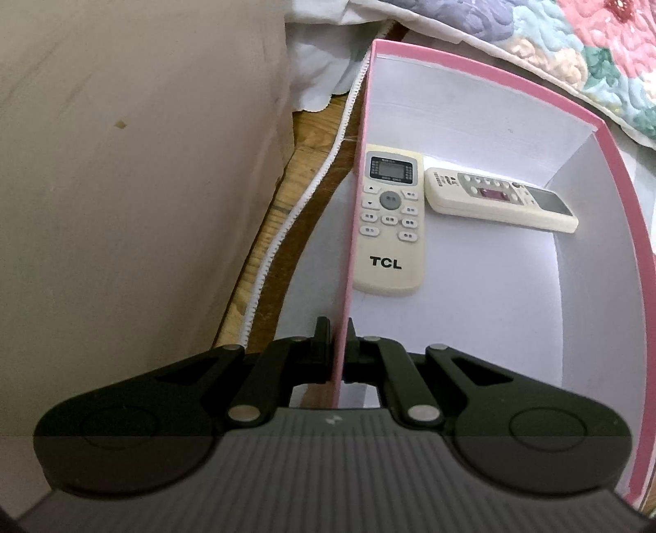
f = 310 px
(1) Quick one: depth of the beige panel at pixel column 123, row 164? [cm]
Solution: 7.8
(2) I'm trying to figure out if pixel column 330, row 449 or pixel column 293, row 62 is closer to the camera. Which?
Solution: pixel column 330, row 449
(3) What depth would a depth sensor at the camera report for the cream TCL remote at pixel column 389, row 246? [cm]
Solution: 20.7
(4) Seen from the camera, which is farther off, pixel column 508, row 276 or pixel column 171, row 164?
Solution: pixel column 508, row 276
